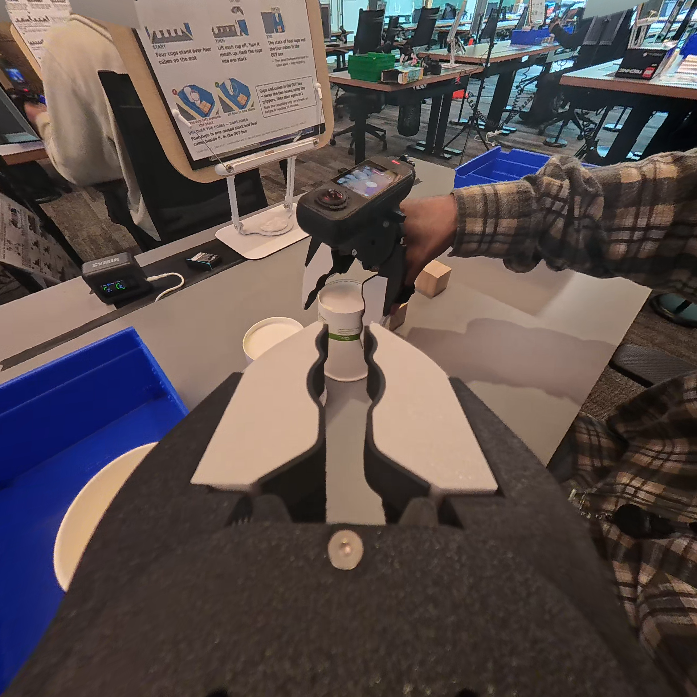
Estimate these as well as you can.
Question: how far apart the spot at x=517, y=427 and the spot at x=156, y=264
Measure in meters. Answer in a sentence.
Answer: The distance separating the spot at x=517, y=427 and the spot at x=156, y=264 is roughly 0.674 m.

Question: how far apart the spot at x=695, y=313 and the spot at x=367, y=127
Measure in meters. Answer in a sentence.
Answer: The distance separating the spot at x=695, y=313 and the spot at x=367, y=127 is roughly 3.361 m.

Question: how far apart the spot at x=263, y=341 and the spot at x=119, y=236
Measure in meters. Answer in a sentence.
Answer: The distance separating the spot at x=263, y=341 and the spot at x=119, y=236 is roughly 2.490 m.

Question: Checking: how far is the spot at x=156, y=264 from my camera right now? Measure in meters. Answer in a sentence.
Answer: Seen from the camera, the spot at x=156, y=264 lies at a depth of 0.576 m.

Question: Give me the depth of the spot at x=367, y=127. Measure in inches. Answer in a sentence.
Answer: Looking through the camera, the spot at x=367, y=127 is about 131.2 in away.

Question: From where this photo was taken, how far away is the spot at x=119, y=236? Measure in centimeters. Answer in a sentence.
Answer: In camera coordinates, the spot at x=119, y=236 has a depth of 207.8 cm.

